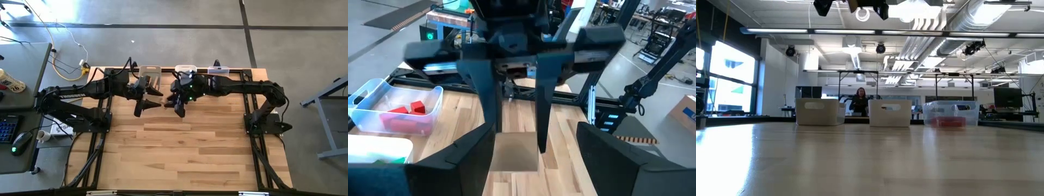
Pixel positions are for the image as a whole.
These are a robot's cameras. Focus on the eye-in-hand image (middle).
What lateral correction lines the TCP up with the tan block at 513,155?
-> 1.6 centimeters left
